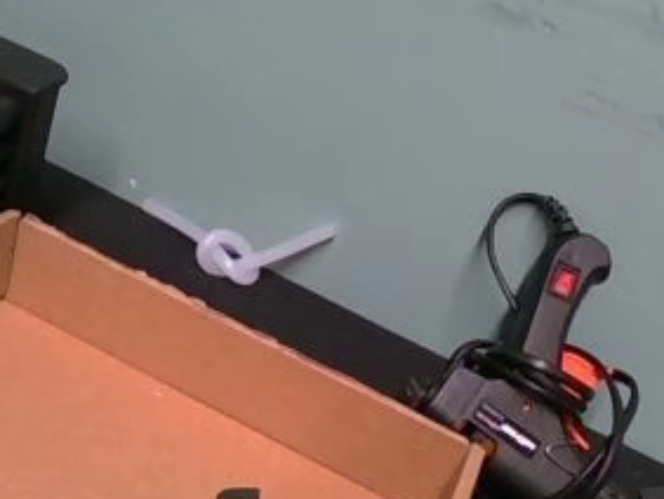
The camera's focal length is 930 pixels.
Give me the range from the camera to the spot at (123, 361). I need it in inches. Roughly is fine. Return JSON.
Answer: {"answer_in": 15}
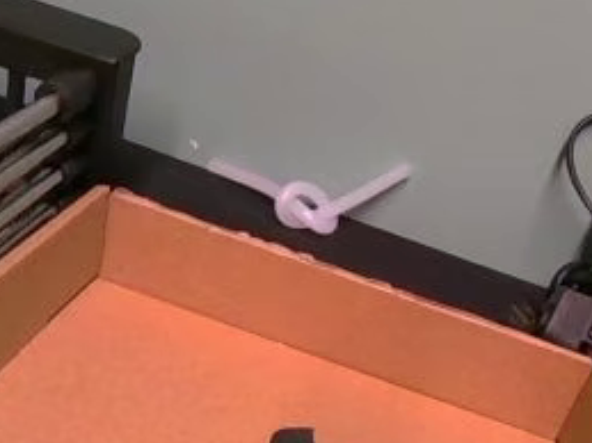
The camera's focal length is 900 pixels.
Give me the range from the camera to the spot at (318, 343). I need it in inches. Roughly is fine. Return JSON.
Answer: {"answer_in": 14}
